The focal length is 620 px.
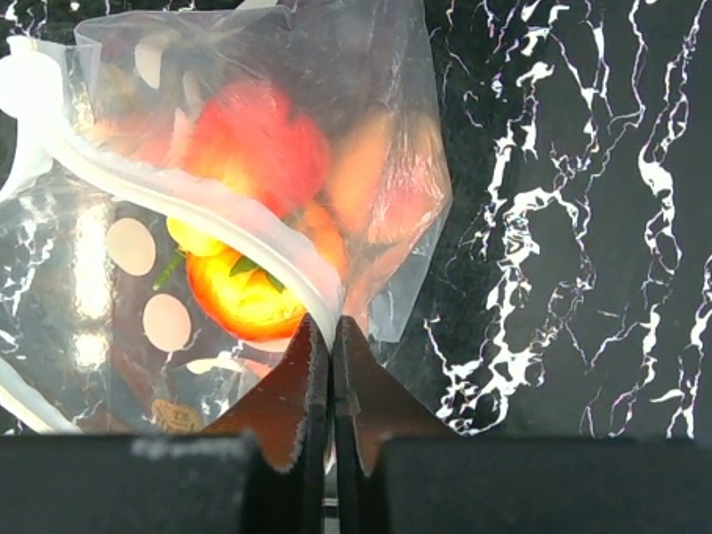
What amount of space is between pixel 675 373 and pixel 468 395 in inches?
5.77

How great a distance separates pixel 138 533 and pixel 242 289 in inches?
10.35

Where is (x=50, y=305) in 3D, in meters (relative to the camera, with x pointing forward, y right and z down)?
(0.388, -0.196, 0.025)

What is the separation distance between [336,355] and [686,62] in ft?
1.158

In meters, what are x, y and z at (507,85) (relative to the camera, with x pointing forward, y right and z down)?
(0.368, 0.091, -0.109)

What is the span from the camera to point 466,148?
37.8 cm

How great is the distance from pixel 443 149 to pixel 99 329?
0.245 metres

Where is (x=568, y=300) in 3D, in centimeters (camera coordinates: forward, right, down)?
(41.4, 14.1, 2.2)

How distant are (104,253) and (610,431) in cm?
36.8

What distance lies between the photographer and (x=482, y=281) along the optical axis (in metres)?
0.406

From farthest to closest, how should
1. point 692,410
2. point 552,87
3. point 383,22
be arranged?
point 692,410
point 552,87
point 383,22

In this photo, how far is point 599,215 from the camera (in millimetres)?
397

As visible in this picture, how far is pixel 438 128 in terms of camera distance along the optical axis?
37.2cm

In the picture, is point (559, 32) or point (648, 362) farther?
point (648, 362)

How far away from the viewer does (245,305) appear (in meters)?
0.292

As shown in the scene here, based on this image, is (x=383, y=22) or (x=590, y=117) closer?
(x=383, y=22)

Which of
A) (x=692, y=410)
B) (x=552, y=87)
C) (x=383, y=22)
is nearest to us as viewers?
(x=383, y=22)

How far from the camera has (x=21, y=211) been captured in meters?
0.370

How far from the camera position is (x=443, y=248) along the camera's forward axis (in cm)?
39.7

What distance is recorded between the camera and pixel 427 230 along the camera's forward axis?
0.389m

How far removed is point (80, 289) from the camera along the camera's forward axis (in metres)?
0.383

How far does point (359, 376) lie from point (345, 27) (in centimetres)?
28.7

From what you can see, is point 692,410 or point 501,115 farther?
point 692,410
